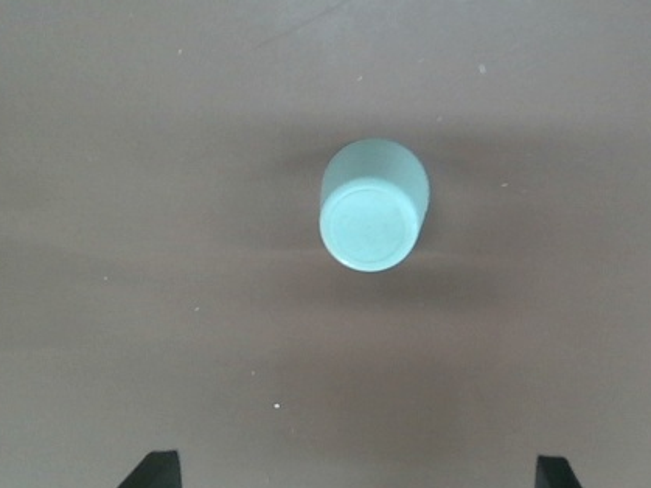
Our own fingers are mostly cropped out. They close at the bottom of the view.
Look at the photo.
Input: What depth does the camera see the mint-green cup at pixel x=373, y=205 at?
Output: 13.3 in
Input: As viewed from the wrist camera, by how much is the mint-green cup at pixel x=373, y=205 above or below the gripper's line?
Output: Up by 2.5 in
